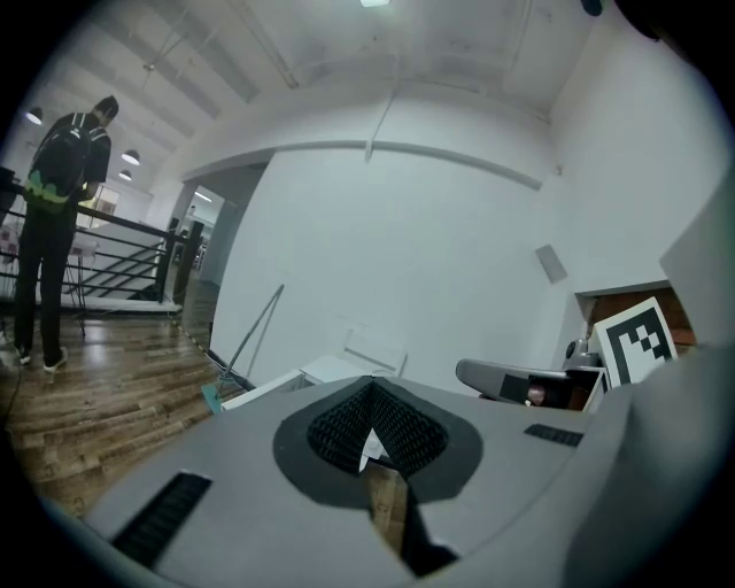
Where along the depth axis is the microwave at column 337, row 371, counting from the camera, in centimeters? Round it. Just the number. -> 75
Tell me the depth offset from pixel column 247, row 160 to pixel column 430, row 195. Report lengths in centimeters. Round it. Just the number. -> -49
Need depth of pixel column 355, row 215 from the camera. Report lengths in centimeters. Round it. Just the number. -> 103
